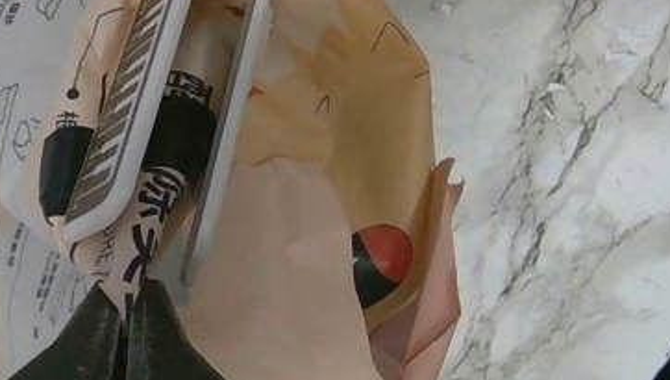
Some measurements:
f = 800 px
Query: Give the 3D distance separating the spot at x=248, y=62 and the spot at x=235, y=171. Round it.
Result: It's about 4 cm.
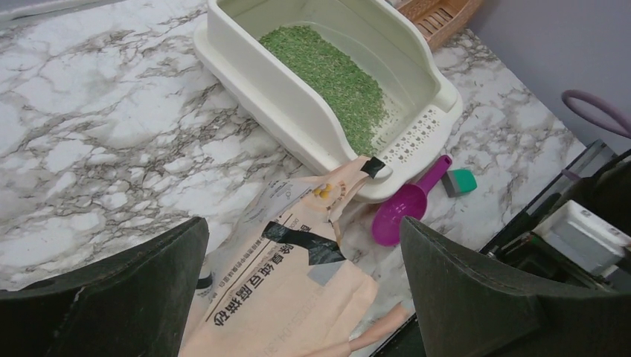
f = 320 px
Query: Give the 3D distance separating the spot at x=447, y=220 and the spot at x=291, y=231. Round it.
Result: It's about 33 cm.
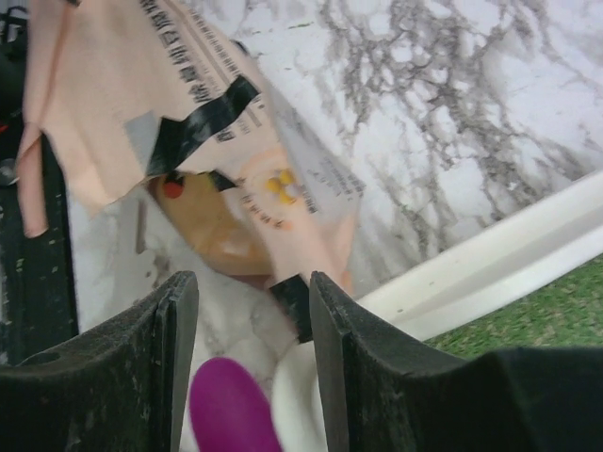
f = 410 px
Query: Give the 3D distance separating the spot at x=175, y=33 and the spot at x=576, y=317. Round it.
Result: It's about 34 cm.
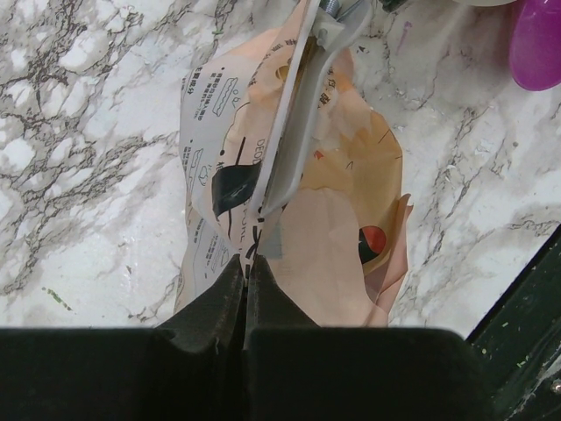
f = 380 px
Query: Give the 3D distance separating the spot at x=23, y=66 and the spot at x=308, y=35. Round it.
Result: It's about 25 cm.
